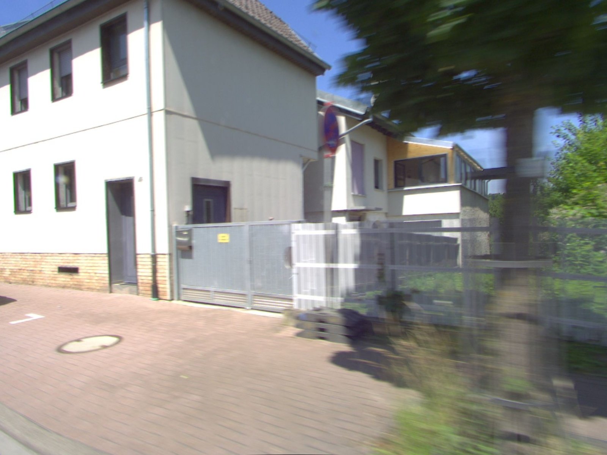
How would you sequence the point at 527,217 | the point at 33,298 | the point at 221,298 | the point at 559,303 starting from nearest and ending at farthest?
the point at 527,217, the point at 559,303, the point at 221,298, the point at 33,298

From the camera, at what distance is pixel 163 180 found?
7638 mm

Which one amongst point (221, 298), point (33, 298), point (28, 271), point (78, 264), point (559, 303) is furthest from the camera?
point (28, 271)

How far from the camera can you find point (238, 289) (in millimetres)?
6785

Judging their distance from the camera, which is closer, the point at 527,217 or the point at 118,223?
the point at 527,217

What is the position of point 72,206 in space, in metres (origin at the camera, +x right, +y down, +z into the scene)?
(-5.98, -0.52, 9.45)

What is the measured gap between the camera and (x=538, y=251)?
6.45ft

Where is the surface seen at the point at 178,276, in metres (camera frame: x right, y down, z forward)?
(-2.62, 0.98, 7.70)

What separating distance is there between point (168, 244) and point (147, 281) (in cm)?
101

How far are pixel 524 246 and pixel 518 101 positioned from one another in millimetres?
729

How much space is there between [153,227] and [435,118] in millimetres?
6497

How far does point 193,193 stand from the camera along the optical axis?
8092 millimetres

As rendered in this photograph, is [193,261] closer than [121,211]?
Yes

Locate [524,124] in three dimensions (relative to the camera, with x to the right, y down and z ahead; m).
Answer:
(1.14, -0.51, 1.98)

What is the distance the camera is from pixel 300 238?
5.36 meters

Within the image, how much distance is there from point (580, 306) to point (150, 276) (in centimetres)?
729

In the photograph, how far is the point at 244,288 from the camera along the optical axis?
671cm

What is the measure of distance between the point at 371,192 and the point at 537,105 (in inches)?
500

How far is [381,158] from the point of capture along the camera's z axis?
1550cm

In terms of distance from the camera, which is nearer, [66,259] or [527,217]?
[527,217]

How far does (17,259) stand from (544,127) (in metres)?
12.7

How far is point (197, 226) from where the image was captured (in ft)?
24.2

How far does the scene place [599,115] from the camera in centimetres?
266
